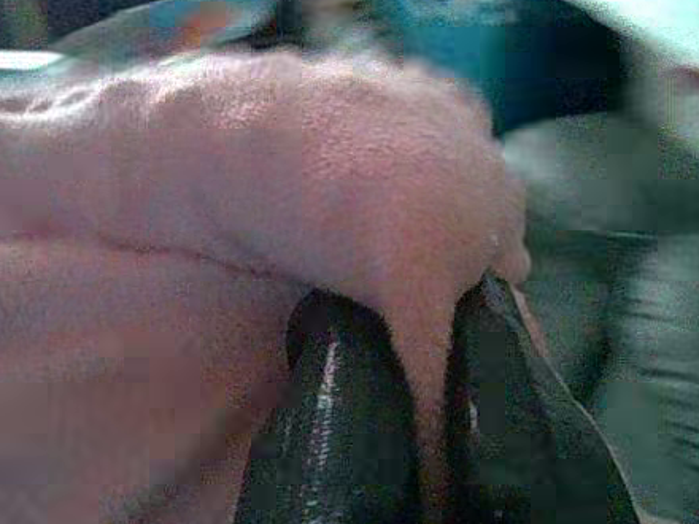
### What depth does the camera see point [99, 292] at? No need to be exact. Say it as you would aloud.
ten centimetres

### point [499, 412] or the pillow at [162, 192] nearer to camera
point [499, 412]

### Say the depth of point [64, 172]. No need to be exact. Say it as you would aloud.
ten centimetres

